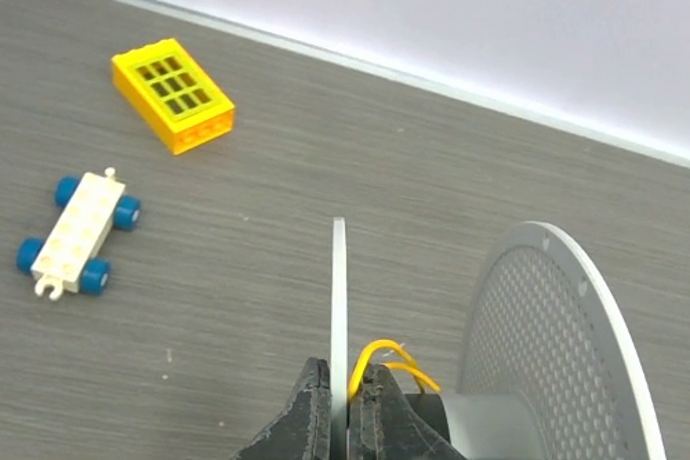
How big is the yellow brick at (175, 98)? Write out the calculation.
Actual size ≈ 10.5 cm
Endpoints: (133, 50), (212, 139)
Apparent size = √((212 - 133)² + (139 - 50)²) = 119 px
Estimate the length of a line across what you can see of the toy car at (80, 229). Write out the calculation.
Actual size ≈ 11.4 cm
Endpoints: (48, 294), (111, 168)
Apparent size = √((111 - 48)² + (294 - 168)²) = 141 px
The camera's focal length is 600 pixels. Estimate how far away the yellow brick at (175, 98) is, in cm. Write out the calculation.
Distance = focal length × actual size / apparent size = 600 × 10.5 / 119 = 52.9 cm
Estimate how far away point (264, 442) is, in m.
0.093
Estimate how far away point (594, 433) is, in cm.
14.2
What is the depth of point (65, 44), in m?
0.559
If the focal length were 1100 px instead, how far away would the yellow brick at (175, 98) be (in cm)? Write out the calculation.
Distance = focal length × actual size / apparent size = 1100 × 10.5 / 119 = 97.1 cm
